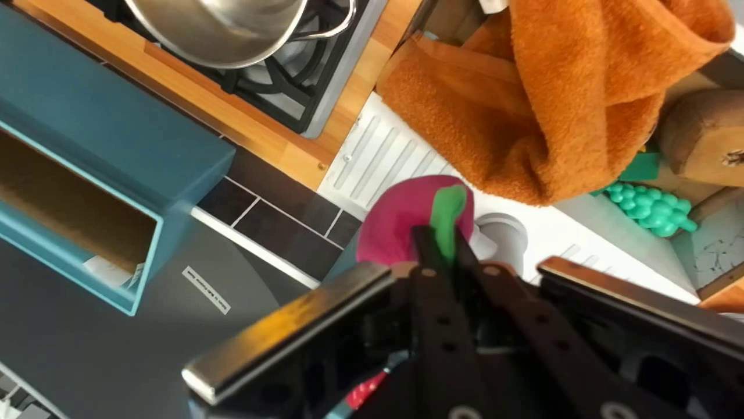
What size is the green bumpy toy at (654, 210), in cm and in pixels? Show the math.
Physical span ≈ 8.3 cm
Edge pixels: (607, 192), (697, 227)
Apparent span = √((697 − 607)² + (227 − 192)²) = 97 px
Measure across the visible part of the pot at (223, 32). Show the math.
Physical span ≈ 11.5 cm
Edge pixels: (152, 34), (337, 34)
Apparent span = 337 − 152 = 185 px
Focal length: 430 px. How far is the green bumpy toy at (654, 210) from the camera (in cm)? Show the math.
Depth = focal length × physical span ÷ apparent span = 430 × 8.3 ÷ 97 = 36.8 cm
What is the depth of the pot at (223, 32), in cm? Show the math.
Depth = focal length × physical span ÷ apparent span = 430 × 11.5 ÷ 185 = 26.7 cm
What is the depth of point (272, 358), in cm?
8.2
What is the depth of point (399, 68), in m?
0.307
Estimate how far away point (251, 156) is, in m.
0.387
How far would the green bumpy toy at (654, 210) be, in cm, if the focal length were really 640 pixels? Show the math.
Depth = focal length × physical span ÷ apparent span = 640 × 8.3 ÷ 97 = 54.8 cm
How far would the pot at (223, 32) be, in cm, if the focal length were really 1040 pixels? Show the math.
Depth = focal length × physical span ÷ apparent span = 1040 × 11.5 ÷ 185 = 64.6 cm
